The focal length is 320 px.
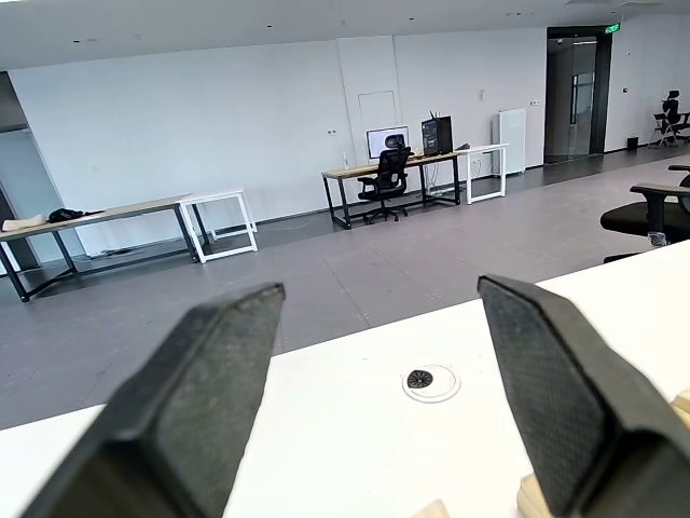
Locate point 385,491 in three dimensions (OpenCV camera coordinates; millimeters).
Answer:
(25, 163, 247)

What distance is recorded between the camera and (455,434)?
28.4cm

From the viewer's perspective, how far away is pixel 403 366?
37.1 centimetres

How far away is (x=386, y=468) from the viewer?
264 mm

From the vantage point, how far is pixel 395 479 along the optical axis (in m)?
0.255

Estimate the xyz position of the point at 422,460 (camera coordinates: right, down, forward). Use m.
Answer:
(0.057, 0.150, 0.266)

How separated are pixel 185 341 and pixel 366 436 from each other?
0.270m

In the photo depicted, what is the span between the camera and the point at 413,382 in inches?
13.57

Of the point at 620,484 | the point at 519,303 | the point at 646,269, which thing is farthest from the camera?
the point at 646,269

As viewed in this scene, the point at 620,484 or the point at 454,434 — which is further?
the point at 454,434

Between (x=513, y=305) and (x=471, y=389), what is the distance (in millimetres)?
282

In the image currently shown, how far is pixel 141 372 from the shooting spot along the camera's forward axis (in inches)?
2.27

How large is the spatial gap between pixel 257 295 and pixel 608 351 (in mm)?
76

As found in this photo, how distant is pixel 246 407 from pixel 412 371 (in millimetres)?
309

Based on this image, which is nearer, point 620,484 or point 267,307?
point 620,484

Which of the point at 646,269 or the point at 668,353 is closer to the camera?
the point at 668,353

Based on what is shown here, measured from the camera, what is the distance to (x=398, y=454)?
27.4 cm

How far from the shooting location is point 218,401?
65 mm

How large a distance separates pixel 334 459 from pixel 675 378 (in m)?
0.334

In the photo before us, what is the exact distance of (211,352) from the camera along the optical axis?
0.064 meters

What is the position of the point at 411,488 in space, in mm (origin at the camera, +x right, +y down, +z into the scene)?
(45, 160, 247)

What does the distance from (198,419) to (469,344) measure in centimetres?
37.7

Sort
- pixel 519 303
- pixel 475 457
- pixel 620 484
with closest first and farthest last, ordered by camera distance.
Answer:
pixel 620 484 < pixel 519 303 < pixel 475 457
